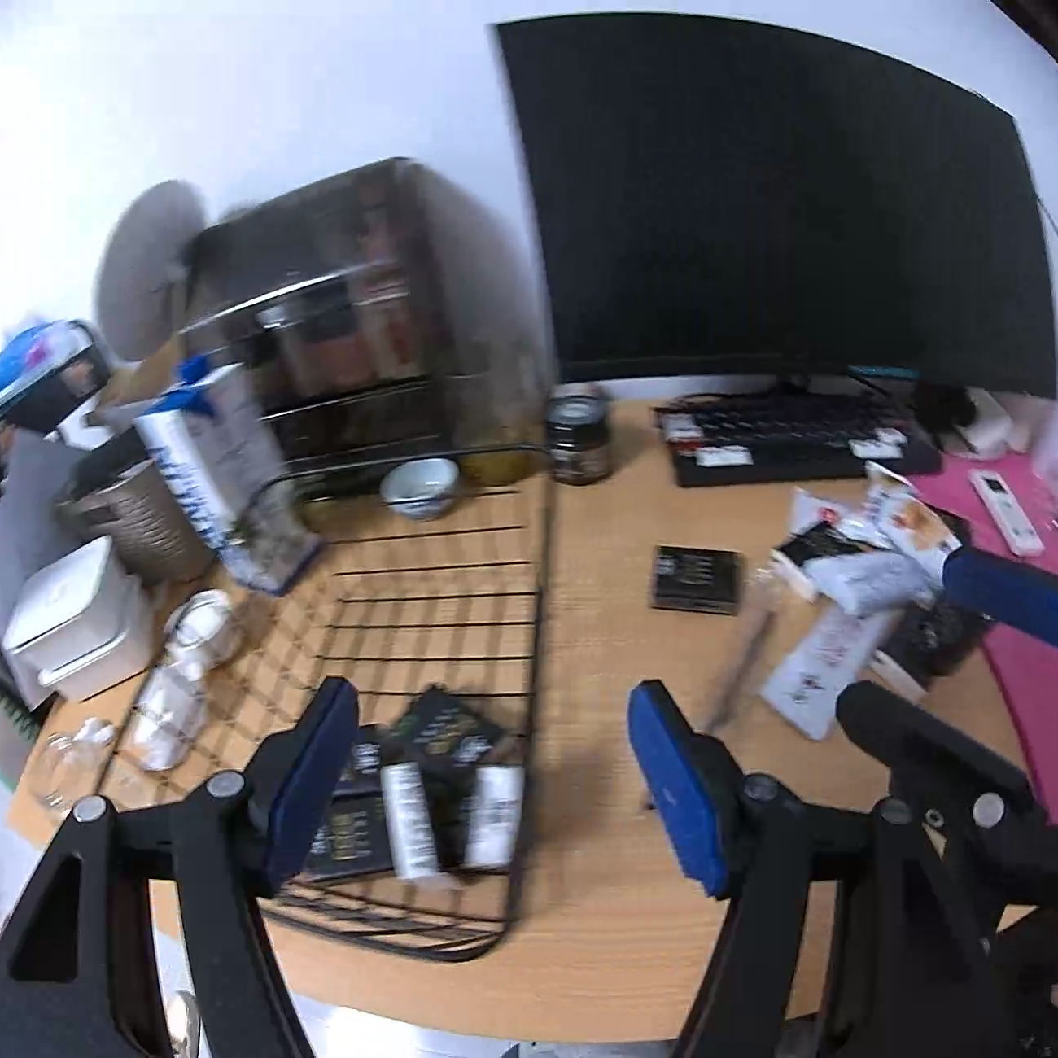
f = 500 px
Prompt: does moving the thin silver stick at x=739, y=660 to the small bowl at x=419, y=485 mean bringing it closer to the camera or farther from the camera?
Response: Farther

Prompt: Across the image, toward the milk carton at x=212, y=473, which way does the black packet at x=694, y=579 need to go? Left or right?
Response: Left

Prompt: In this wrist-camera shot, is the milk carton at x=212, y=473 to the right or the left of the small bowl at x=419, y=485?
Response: Left

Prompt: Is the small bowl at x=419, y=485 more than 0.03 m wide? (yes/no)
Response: Yes

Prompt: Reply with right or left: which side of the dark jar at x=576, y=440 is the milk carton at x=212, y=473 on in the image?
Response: Left

